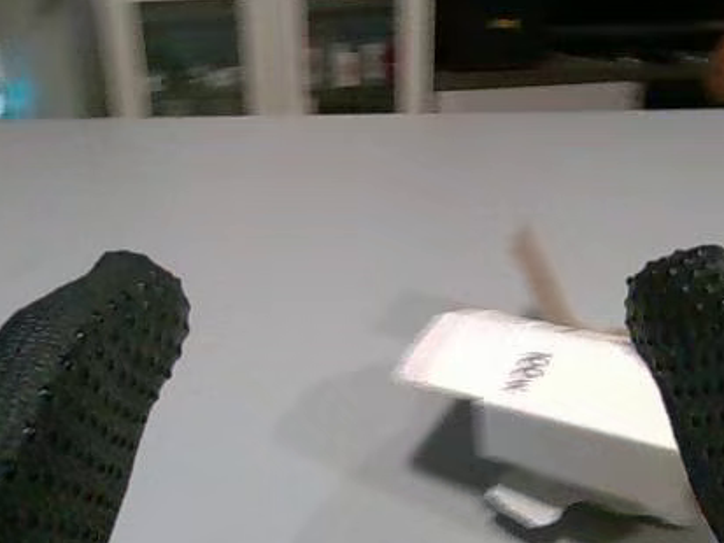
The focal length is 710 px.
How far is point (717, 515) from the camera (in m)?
0.084
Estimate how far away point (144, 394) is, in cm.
8.9
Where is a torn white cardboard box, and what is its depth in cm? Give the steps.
Position in the image: (565, 398)
Opposite edges: (548, 325), (550, 523)
Apparent size = √((550 − 548)² + (523 − 325)²) = 198 px
Physical size ≈ 6.5 cm
Distance from the camera = focal length × physical size / apparent size = 710 × 6.5 / 198 = 23.3 cm
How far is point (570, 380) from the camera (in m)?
0.225
